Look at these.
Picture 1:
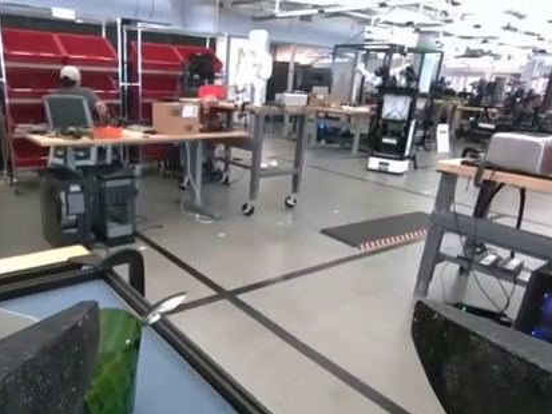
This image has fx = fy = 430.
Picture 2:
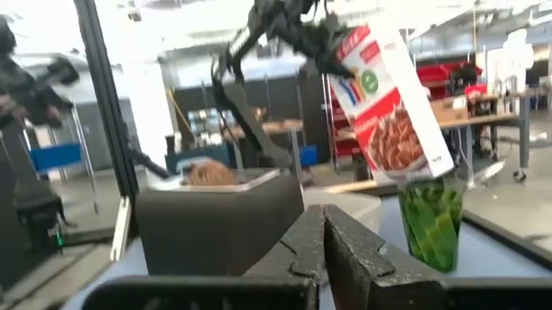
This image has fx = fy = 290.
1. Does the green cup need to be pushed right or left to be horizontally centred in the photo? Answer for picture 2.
Left
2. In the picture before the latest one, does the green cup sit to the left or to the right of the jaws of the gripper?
Left
